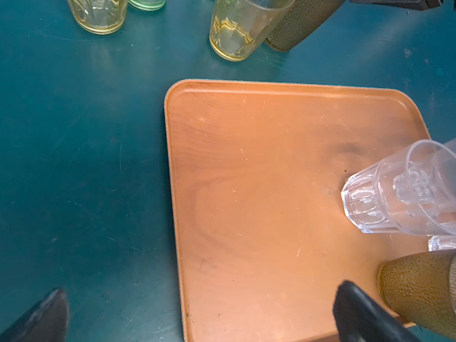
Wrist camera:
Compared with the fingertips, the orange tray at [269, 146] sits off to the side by 8.5 centimetres right.
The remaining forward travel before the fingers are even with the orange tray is 21.4 centimetres.
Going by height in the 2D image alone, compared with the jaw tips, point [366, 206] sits higher.
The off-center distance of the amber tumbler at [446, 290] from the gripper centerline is 20.7 centimetres right.
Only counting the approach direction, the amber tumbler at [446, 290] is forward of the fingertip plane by 8.2 centimetres.
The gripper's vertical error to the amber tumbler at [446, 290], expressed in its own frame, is 11.1 centimetres down.
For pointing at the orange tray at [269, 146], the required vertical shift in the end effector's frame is down.
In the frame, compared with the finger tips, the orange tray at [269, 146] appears higher.
